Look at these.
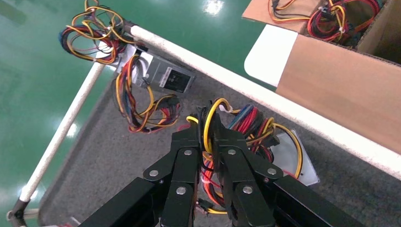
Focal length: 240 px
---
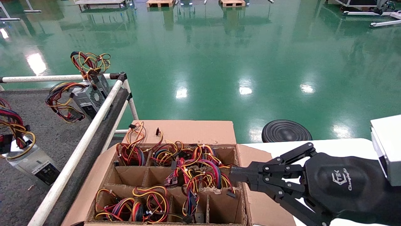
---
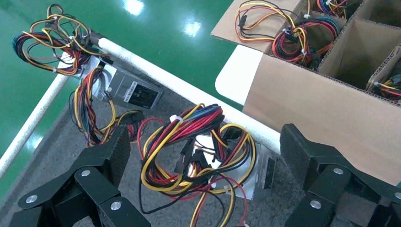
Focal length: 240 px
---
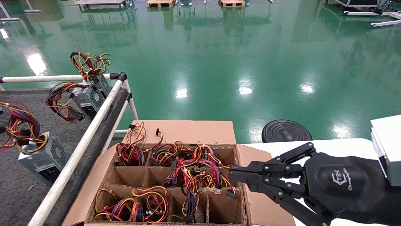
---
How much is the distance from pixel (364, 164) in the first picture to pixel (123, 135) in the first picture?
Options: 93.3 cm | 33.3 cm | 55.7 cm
55.7 cm
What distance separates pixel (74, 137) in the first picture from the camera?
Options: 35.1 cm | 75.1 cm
75.1 cm
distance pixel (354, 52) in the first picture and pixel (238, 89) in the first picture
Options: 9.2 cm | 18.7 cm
18.7 cm
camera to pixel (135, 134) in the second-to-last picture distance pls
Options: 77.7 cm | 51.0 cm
51.0 cm
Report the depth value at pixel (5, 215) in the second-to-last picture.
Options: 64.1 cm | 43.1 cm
64.1 cm
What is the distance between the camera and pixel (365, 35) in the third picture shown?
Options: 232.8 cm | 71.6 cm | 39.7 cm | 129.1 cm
39.7 cm
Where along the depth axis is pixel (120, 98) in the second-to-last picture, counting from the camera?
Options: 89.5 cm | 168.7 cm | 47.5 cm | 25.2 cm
47.5 cm
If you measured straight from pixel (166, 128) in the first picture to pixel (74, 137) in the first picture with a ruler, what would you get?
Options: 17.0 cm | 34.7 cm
34.7 cm
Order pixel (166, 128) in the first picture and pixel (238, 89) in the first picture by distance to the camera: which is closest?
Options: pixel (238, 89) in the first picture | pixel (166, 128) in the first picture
pixel (238, 89) in the first picture
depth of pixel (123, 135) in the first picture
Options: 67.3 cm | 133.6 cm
67.3 cm
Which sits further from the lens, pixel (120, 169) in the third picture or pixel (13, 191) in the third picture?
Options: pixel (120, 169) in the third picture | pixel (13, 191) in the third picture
pixel (13, 191) in the third picture
